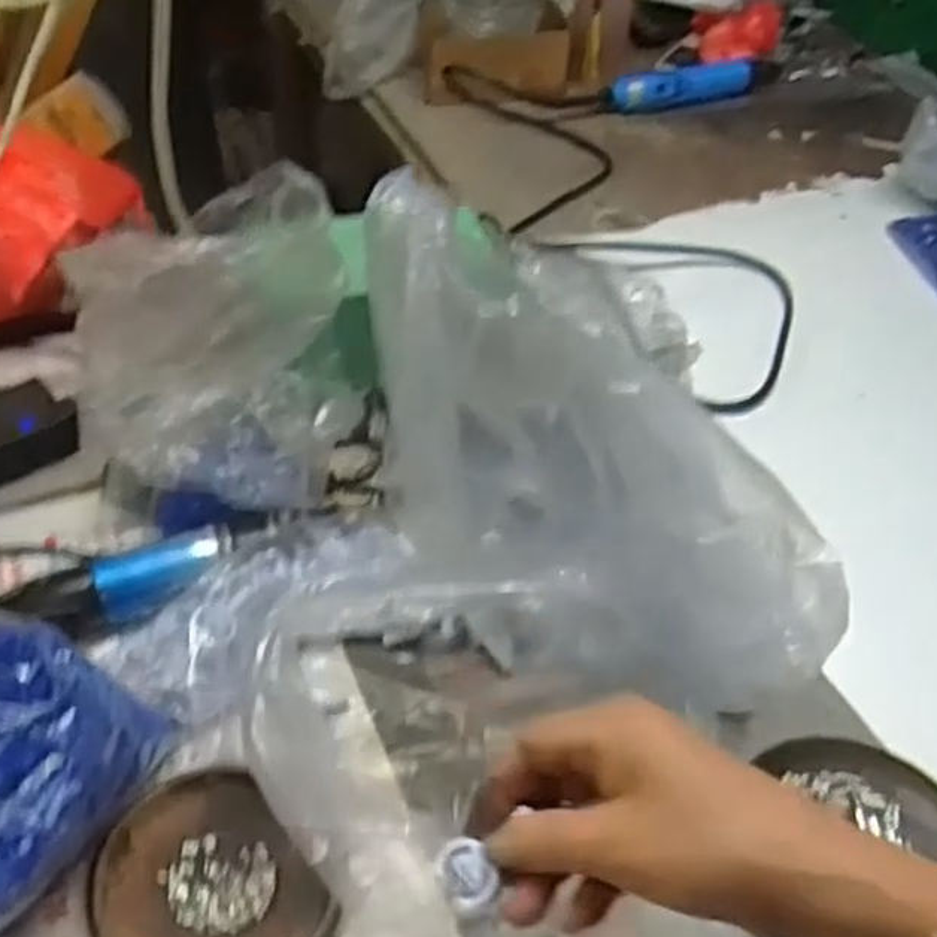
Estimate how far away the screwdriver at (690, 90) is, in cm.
107.4
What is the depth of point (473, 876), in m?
0.367
